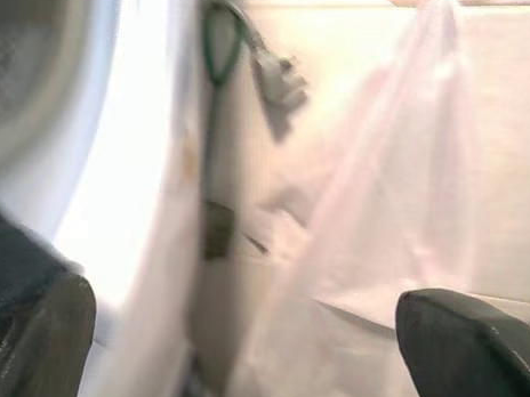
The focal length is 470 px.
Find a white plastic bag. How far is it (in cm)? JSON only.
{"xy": [320, 373], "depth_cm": 53.1}
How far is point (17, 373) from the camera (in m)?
0.063
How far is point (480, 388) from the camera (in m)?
0.071
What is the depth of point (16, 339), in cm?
6.7
